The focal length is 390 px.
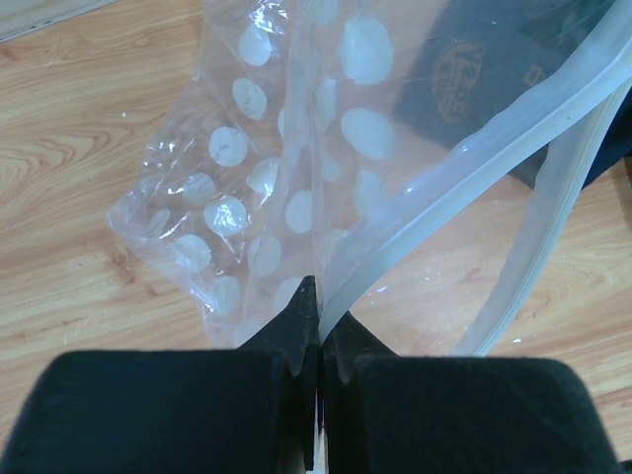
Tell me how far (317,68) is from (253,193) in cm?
10.4

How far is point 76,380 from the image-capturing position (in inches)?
1.29

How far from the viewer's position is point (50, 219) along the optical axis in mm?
302

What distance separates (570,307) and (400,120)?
0.213m

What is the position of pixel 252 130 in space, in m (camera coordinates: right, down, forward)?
(-0.053, -0.084, 0.294)

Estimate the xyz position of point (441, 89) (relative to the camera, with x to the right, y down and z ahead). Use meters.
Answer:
(0.090, -0.113, 0.287)

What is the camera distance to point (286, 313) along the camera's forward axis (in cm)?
10.6

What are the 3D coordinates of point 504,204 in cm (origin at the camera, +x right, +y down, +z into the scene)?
(14.7, -2.9, 31.0)

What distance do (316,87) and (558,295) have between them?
0.261m

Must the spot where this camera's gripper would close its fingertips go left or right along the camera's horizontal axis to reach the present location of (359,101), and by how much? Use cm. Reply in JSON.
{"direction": "right", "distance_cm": 2.9}

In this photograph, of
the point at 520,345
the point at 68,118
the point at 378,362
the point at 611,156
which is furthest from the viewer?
the point at 520,345

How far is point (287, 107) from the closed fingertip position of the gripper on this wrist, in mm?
184

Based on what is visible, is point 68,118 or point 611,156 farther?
point 68,118

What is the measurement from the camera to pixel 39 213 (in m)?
0.301

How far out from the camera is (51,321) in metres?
0.312

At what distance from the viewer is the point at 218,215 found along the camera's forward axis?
0.302 meters

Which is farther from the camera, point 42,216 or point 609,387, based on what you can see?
point 609,387

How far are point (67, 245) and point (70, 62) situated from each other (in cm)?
14.0

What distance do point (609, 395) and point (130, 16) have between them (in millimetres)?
501

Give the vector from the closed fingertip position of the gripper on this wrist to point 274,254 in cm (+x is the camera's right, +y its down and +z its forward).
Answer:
(-3.6, -0.8, 14.3)

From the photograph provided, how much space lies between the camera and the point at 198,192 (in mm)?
302

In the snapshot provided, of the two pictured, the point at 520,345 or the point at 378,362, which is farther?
the point at 520,345

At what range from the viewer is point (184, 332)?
0.317m

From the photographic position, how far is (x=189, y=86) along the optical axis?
11.50 inches

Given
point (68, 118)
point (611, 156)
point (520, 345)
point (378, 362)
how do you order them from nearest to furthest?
point (378, 362) → point (611, 156) → point (68, 118) → point (520, 345)

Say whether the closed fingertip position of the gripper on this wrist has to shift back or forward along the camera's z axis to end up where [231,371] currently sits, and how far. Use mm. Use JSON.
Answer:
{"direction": "back", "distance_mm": 116}

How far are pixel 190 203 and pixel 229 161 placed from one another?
4.6 cm
